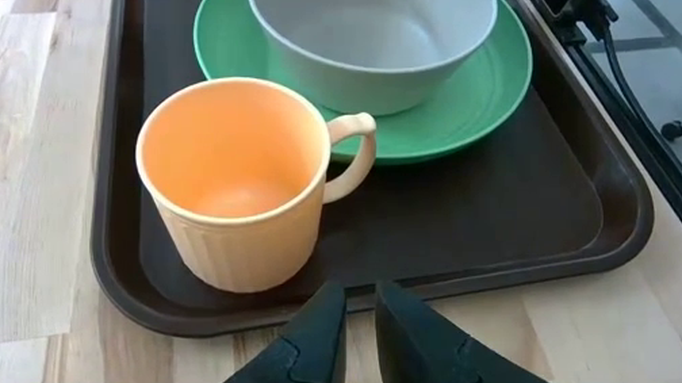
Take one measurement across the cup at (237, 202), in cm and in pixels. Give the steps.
Real size ≈ 11.0 cm
Edge pixels: (210, 284), (277, 85)
Size in the image = √((277 - 210)² + (284 - 85)²) = 210 px
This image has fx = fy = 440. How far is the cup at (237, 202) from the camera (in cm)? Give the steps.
Distance = focal length × real size / size in the image = 440 × 11.0 / 210 = 23.0 cm
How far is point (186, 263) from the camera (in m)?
0.244
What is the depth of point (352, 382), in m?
0.231
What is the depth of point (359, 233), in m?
0.278
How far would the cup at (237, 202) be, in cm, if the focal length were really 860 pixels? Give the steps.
Distance = focal length × real size / size in the image = 860 × 11.0 / 210 = 45.0 cm
